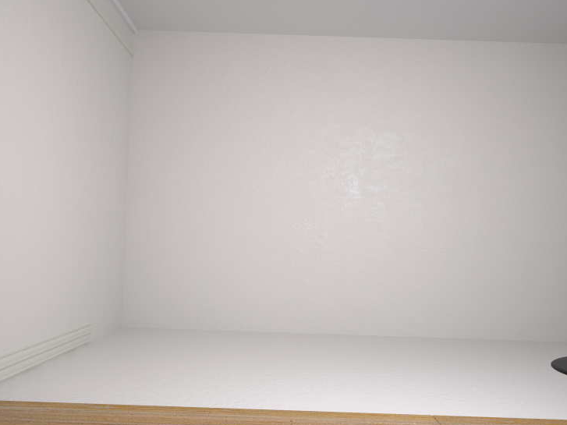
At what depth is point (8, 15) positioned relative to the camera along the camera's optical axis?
429cm

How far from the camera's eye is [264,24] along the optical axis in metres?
7.25

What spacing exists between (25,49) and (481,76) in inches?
191

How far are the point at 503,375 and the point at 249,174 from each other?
351 centimetres

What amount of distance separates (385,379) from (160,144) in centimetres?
389

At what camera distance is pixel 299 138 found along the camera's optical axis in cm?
749

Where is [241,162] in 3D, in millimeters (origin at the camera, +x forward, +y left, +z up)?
(7483, 455, 536)

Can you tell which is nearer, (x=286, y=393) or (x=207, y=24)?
(x=286, y=393)

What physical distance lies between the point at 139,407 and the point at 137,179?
4153 mm

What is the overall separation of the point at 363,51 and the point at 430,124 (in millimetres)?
1073

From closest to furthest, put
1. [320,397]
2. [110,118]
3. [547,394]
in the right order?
[320,397], [547,394], [110,118]

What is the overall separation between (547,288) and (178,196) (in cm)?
410

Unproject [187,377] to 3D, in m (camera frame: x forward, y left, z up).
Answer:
(4.63, 0.65, -1.11)

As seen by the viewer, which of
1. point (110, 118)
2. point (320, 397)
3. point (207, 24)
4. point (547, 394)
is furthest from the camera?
point (207, 24)

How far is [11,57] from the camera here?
433 centimetres

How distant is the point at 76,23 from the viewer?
5.61 m

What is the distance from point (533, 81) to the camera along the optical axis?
7.51m

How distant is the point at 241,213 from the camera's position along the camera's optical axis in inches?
293

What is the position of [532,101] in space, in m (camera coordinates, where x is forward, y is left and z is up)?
(7.50, -2.68, 1.19)

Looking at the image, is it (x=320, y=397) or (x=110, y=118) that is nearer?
(x=320, y=397)

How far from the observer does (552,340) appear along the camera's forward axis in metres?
7.35

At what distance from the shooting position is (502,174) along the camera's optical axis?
746 cm

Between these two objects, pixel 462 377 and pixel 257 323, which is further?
pixel 257 323
